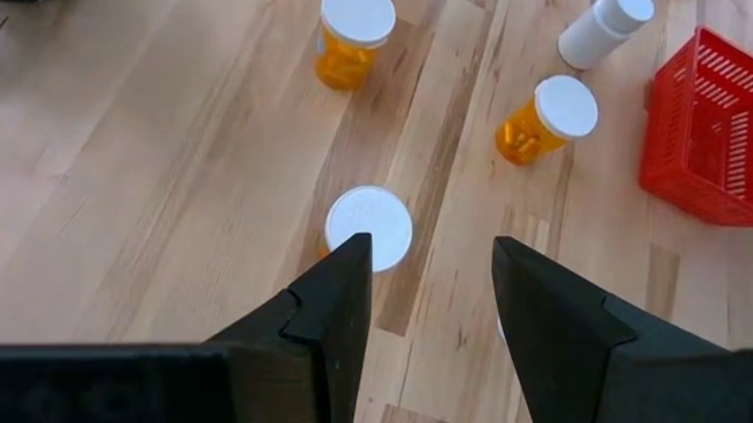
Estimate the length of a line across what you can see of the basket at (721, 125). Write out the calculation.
Actual size ≈ 16.0 cm
Opposite edges: (717, 224), (731, 44)
Size in the image = √((731 - 717)² + (224 - 44)²) = 181 px
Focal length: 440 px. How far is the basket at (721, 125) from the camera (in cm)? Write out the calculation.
Depth = focal length · actual size / size in the image = 440 · 16.0 / 181 = 38.9 cm
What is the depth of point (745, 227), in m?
0.40
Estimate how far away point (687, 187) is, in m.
0.35
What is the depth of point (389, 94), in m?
0.33
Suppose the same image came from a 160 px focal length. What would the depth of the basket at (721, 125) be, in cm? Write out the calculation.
Depth = focal length · actual size / size in the image = 160 · 16.0 / 181 = 14.1 cm
